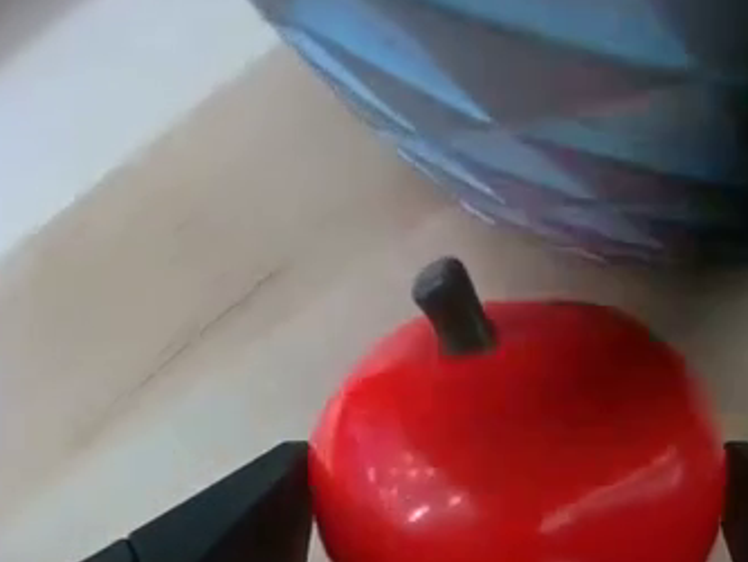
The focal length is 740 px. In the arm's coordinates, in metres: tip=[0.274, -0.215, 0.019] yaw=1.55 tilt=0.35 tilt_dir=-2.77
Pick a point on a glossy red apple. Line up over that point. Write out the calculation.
Glossy red apple: pixel (515, 497)
Spot straight below the gripper: (536, 470)
Gap right in the image: about -0.002 m
Gap up in the image: about 0.002 m
Image right, in the arm's axes = (cos(yaw), sin(yaw)) = (cos(1.55), sin(1.55)) = (0.021, 1.000)
Image up, in the arm's axes = (-sin(yaw), cos(yaw)) = (-1.000, 0.021)
Move = gap right * image right + gap up * image up = -0.002 * (0.021, 1.000) + 0.002 * (-1.000, 0.021) = (-0.002, -0.002) m
Target = tip + move = (0.274, -0.215) + (-0.002, -0.002) = (0.272, -0.217) m
Length of the move = sqrt((-0.002)^2 + (-0.002)^2) = 0.003 m
Lined up already (within 0.02 m)? 0.003 < 0.02, so yes
